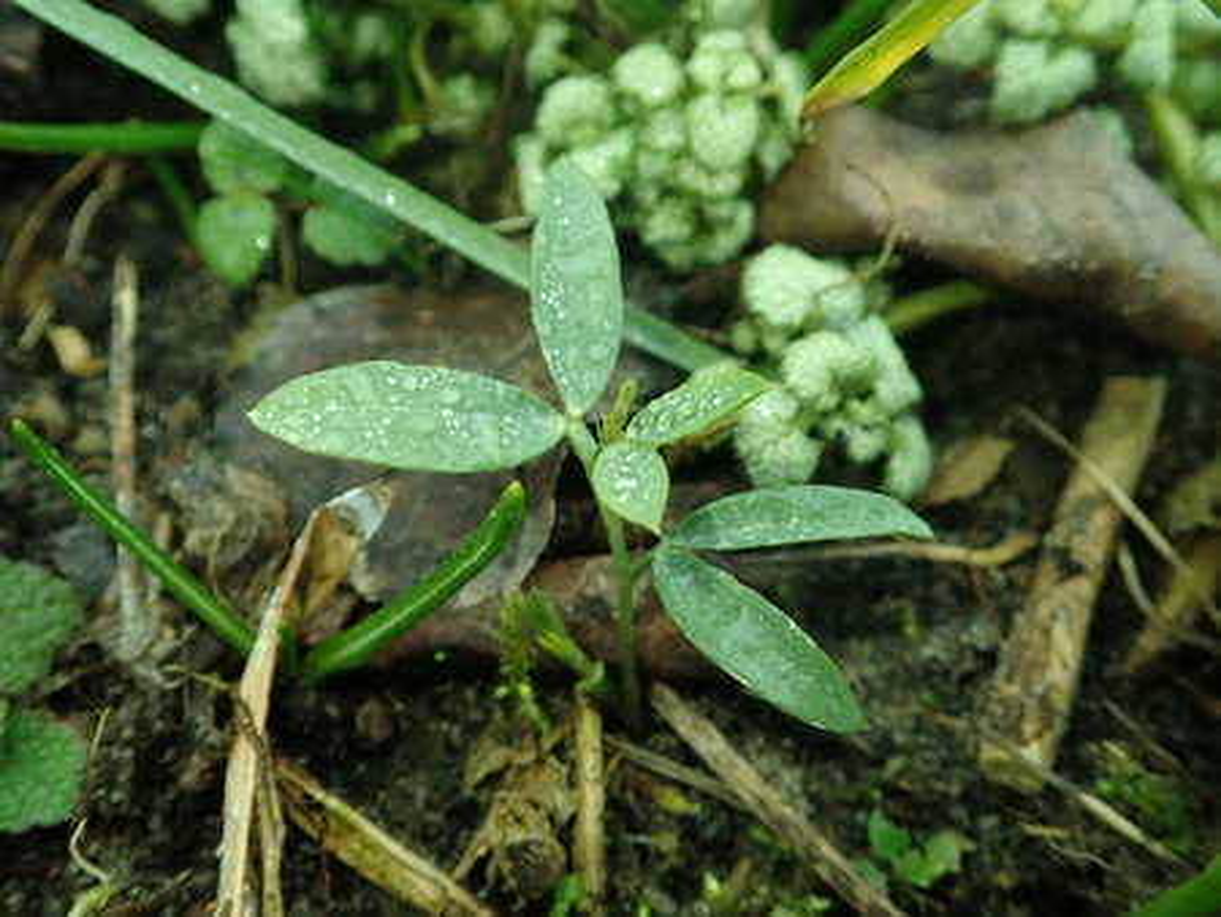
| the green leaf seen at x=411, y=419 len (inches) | 1 |
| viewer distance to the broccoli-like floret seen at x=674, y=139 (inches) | 6 |
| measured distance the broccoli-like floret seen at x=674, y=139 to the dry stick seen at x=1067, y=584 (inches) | 3 |
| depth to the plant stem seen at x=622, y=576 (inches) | 5 |
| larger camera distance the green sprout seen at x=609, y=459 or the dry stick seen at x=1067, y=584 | dry stick |
